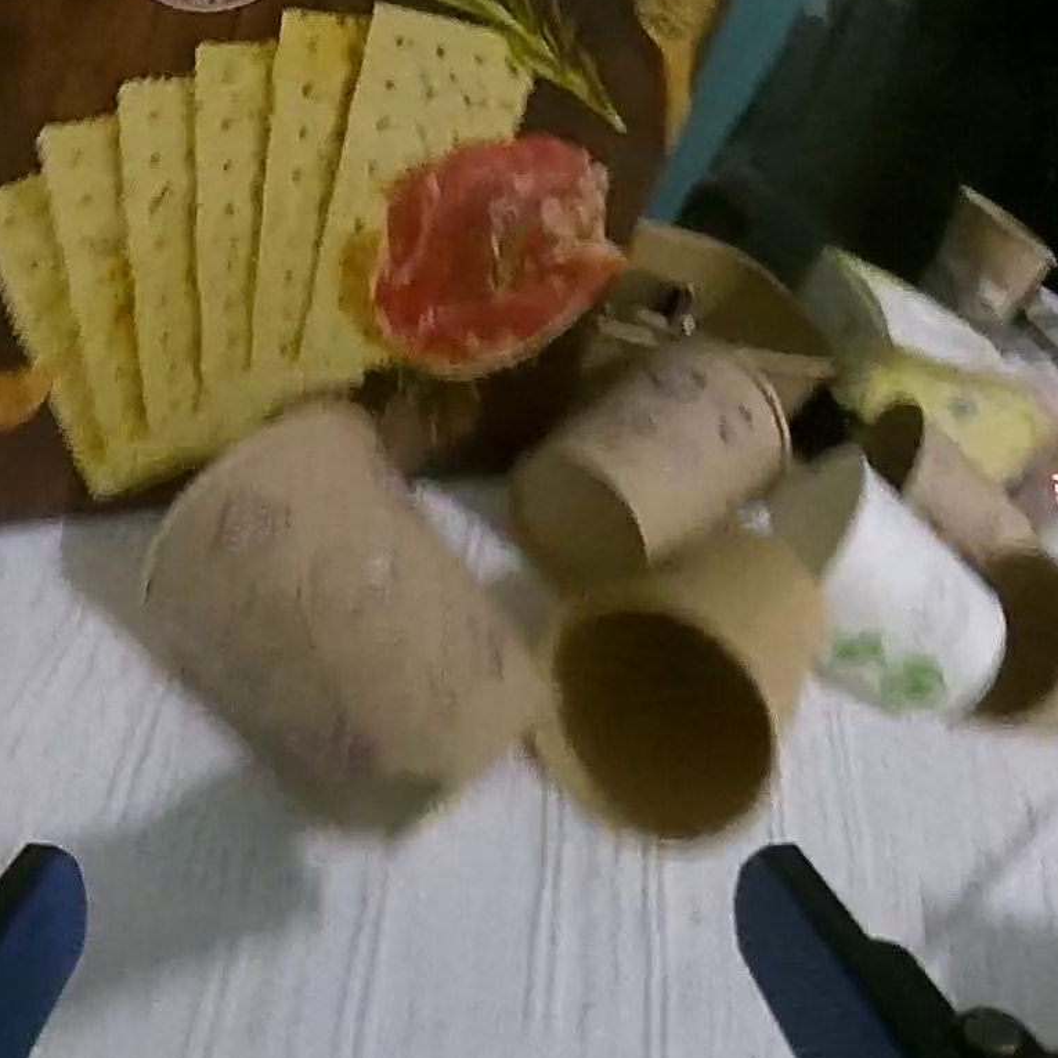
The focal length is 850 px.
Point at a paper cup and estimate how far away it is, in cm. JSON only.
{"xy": [304, 592], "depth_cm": 17.6}
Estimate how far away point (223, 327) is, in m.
0.211
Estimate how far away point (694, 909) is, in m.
0.212
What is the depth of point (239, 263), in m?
0.198
